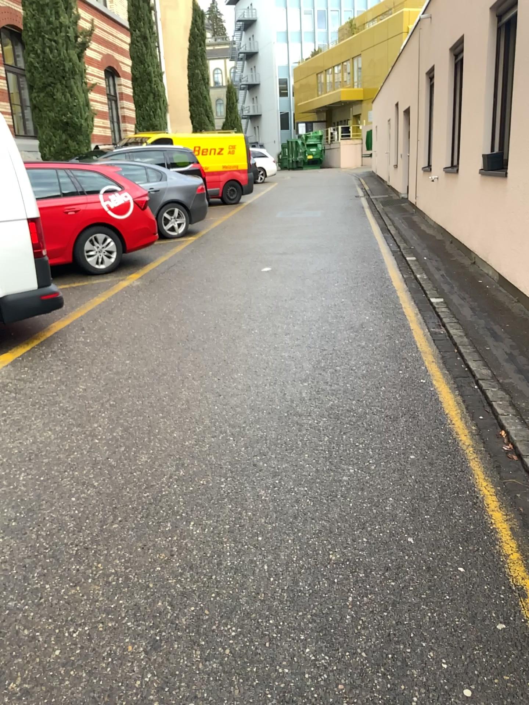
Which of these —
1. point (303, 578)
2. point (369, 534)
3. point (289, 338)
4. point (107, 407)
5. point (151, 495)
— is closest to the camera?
point (303, 578)

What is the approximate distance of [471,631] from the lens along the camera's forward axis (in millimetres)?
1944

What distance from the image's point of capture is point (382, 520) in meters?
2.52

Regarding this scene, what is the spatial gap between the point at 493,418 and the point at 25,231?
3724 mm

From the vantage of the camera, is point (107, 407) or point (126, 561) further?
point (107, 407)

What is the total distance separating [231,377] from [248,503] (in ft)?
4.95

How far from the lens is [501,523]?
248cm

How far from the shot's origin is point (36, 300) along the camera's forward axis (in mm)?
4820

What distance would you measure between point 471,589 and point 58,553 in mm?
1602

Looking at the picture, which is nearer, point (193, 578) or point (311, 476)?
point (193, 578)

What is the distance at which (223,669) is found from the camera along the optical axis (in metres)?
1.82

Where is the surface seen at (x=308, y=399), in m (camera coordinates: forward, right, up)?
(3.74, 0.29, -0.35)

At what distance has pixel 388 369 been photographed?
4195mm

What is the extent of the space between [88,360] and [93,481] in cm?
176

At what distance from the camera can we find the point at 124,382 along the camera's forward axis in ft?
13.3

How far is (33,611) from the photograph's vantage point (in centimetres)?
208

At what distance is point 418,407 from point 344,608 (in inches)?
69.8

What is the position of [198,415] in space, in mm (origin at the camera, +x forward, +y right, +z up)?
(3539, -392, -429)

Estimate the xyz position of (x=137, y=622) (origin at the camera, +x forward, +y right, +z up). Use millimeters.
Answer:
(2004, -429, -949)

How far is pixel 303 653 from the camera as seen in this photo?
1872 mm

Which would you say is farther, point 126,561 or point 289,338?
point 289,338

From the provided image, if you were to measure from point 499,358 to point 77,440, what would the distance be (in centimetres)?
282

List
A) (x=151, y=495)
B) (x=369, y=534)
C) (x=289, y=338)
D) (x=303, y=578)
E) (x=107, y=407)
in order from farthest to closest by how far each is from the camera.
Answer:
(x=289, y=338) → (x=107, y=407) → (x=151, y=495) → (x=369, y=534) → (x=303, y=578)
